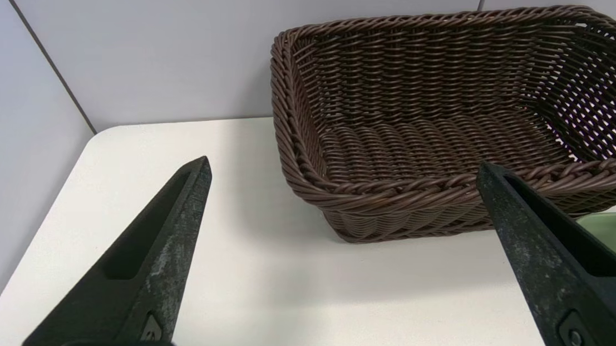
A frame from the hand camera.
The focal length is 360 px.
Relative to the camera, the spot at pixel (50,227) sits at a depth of 0.32 m.
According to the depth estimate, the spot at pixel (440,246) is 0.28 m from the camera.
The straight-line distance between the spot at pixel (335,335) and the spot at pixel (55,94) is 0.35 m.
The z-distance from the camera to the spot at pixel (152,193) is 0.34 m.
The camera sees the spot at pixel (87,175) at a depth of 0.36 m.
